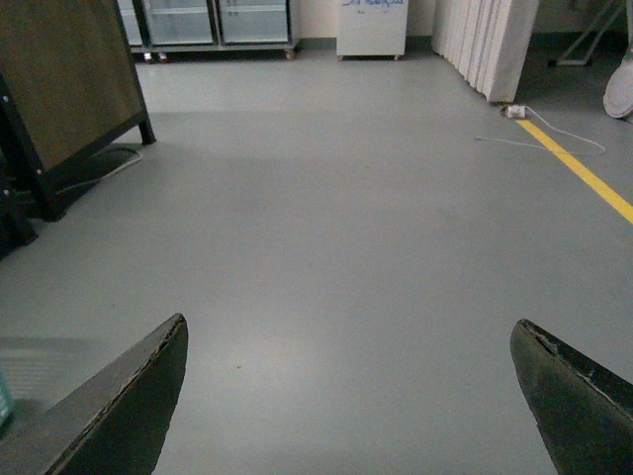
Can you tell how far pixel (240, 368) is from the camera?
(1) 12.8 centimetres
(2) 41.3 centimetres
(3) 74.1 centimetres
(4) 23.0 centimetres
(3)
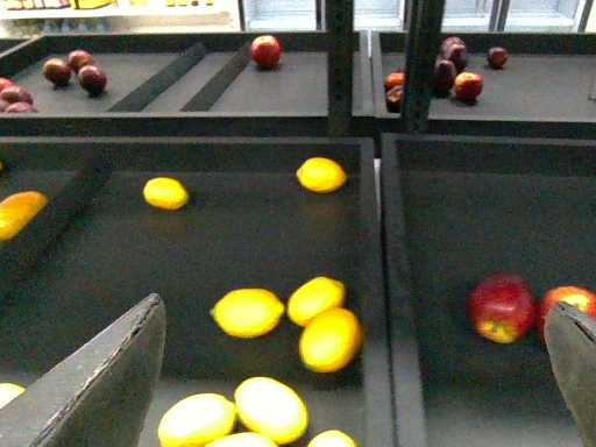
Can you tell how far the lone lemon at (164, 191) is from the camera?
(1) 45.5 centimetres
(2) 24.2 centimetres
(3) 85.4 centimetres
(3)
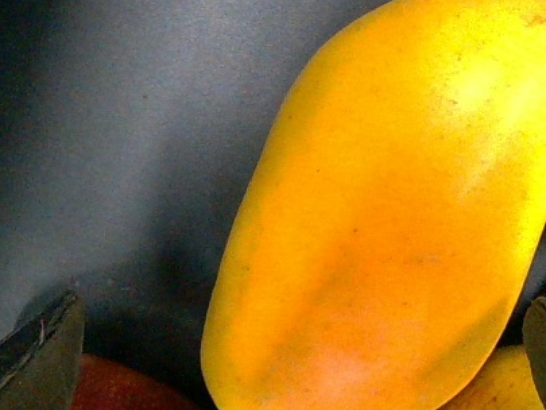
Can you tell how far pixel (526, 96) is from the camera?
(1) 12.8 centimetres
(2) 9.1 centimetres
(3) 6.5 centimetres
(2)
